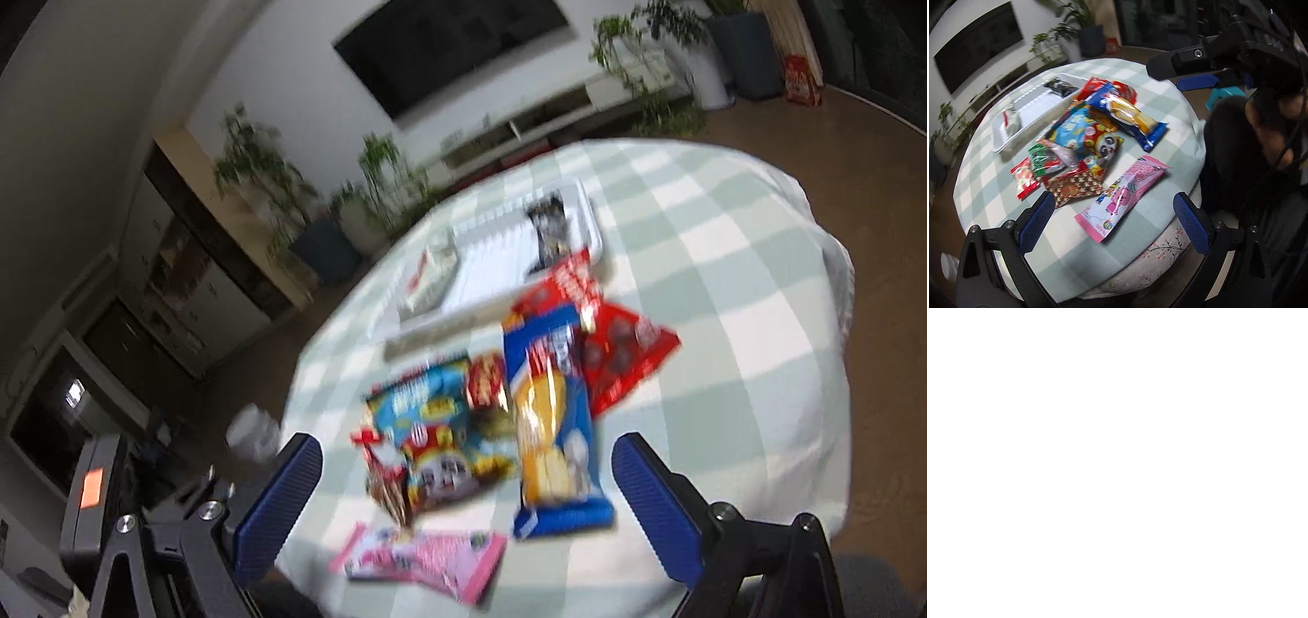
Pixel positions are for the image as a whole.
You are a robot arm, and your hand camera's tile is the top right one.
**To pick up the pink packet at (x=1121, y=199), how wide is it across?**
35 millimetres

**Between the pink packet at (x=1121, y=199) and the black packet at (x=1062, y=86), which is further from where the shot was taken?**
The black packet

